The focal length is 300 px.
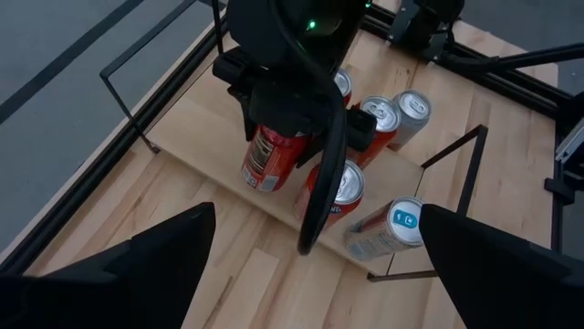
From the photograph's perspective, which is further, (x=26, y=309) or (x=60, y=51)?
(x=60, y=51)

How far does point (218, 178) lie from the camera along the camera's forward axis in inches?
16.86

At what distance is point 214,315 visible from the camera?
39.1 centimetres

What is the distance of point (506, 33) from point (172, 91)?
2.364 m

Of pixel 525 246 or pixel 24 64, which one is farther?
pixel 24 64

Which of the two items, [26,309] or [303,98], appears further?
[303,98]

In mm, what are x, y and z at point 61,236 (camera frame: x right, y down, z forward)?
(-315, 93, 397)

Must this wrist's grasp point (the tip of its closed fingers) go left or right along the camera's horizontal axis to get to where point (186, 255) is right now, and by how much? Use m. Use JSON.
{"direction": "left", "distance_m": 0.041}

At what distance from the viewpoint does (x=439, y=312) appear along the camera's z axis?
17.46 inches

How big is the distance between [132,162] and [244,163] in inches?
7.61

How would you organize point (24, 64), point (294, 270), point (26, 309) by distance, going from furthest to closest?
1. point (24, 64)
2. point (294, 270)
3. point (26, 309)

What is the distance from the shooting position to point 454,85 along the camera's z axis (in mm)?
657

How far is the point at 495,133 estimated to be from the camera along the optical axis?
0.616 metres

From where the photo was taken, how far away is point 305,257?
17.49 inches

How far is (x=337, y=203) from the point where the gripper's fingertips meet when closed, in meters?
0.207

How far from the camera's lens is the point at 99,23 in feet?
5.238

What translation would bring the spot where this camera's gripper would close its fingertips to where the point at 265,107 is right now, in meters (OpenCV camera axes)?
(-0.034, -0.071, 0.148)

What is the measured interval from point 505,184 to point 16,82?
1.937 m

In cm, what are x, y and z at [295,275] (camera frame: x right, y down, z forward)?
(0.2, 15.8, 43.0)

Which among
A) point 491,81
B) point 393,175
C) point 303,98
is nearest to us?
point 303,98

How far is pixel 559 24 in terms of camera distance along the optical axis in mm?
2135

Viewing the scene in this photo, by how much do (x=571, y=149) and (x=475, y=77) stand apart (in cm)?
24.0

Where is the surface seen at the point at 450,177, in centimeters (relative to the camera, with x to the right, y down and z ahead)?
(29.3, 2.0, 55.0)

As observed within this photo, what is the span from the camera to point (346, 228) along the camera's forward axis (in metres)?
0.430

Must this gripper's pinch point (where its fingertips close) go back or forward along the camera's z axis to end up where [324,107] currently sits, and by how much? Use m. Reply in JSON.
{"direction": "forward", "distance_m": 0.139}

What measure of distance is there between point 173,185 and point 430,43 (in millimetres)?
607

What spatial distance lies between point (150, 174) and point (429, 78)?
1.961 feet
